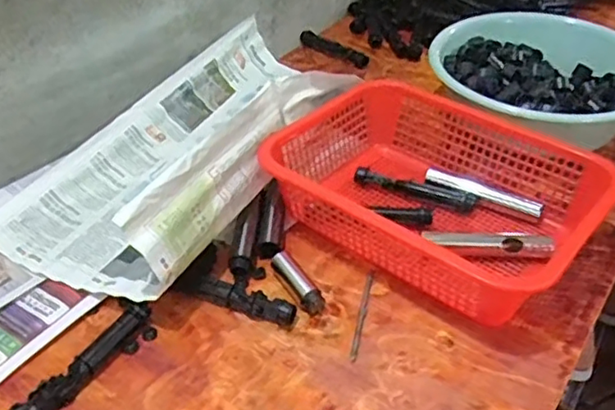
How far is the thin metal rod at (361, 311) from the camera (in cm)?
60.8
